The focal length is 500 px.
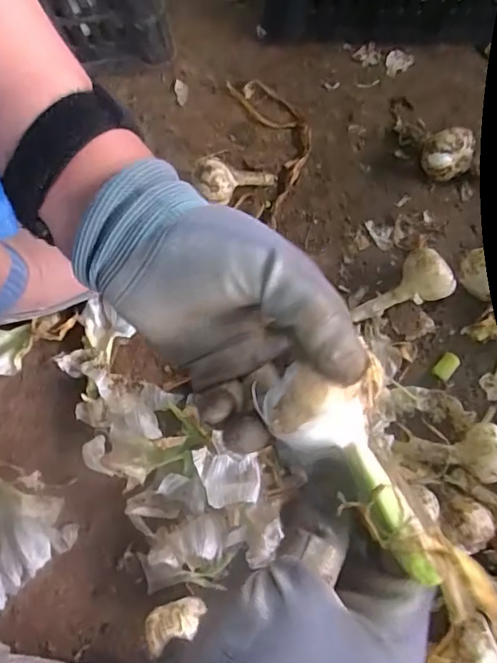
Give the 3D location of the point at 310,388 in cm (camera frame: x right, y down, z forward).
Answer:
(2.4, 2.2, 19.5)

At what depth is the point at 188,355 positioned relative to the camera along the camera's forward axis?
242mm

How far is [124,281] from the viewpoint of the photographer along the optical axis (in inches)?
8.56

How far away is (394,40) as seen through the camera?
529 millimetres

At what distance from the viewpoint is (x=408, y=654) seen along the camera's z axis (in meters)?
0.185

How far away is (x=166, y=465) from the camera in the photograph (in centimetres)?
44.6

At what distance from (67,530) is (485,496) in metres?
0.354

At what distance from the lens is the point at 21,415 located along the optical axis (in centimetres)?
46.8

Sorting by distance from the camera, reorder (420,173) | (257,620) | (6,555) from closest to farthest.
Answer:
(257,620) → (6,555) → (420,173)

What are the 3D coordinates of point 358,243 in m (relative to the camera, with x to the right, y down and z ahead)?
(0.107, -0.086, 0.490)

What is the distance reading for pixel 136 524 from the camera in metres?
0.433

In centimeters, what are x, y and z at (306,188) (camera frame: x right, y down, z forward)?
(5.9, -14.5, 51.1)

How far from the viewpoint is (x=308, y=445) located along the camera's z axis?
213 mm

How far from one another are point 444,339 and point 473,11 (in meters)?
0.333

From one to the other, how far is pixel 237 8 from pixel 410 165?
0.256 m

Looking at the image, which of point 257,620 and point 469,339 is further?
point 469,339

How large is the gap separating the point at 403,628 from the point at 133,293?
0.169 meters

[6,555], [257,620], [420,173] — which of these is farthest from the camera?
[420,173]

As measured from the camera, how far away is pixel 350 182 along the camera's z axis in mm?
507

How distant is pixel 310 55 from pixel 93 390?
1.311ft

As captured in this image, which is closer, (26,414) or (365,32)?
(26,414)

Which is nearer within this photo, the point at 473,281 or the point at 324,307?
the point at 324,307

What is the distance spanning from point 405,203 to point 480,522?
29.5 centimetres
